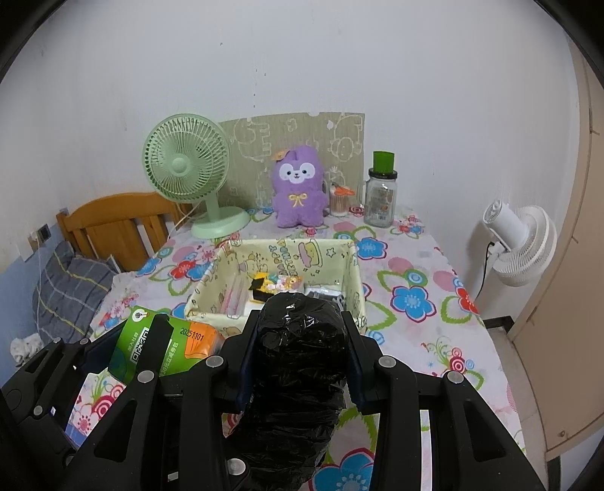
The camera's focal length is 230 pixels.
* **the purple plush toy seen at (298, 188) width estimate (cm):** 12.7
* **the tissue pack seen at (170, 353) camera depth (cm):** 10.5
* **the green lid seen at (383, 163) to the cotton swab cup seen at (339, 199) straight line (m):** 0.157
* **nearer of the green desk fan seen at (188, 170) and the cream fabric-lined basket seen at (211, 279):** cream fabric-lined basket
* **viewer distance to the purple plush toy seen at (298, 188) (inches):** 21.8
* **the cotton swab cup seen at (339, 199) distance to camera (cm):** 59.5
